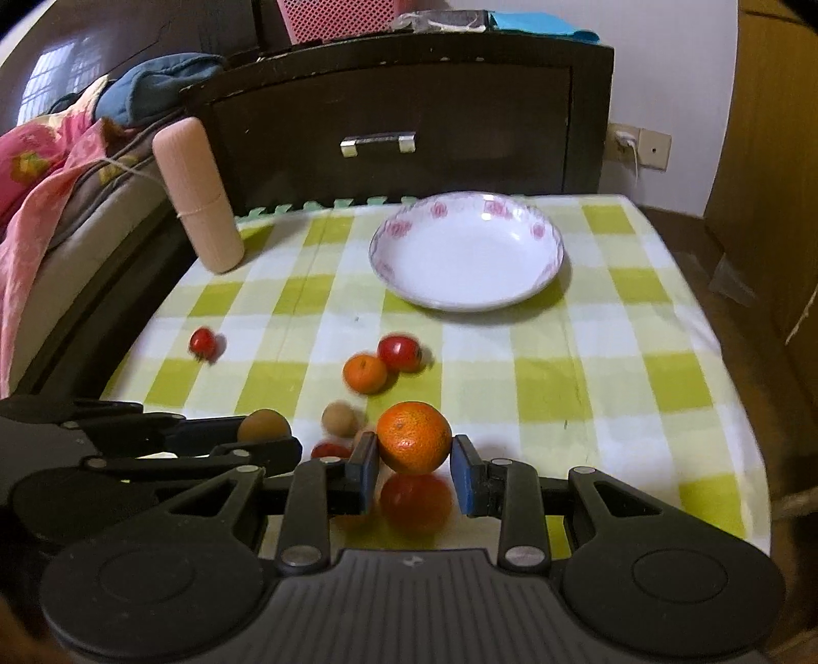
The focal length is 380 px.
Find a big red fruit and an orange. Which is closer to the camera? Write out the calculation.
Big red fruit: at (402, 353), depth: about 28.3 cm
Orange: at (413, 434), depth: about 13.3 cm
Depths: 13.3 < 28.3
Closer to the camera: orange
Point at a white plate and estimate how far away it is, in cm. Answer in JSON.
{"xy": [470, 250], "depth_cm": 37.3}
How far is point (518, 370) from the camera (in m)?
0.285
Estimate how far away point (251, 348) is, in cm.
33.1
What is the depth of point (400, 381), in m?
0.293
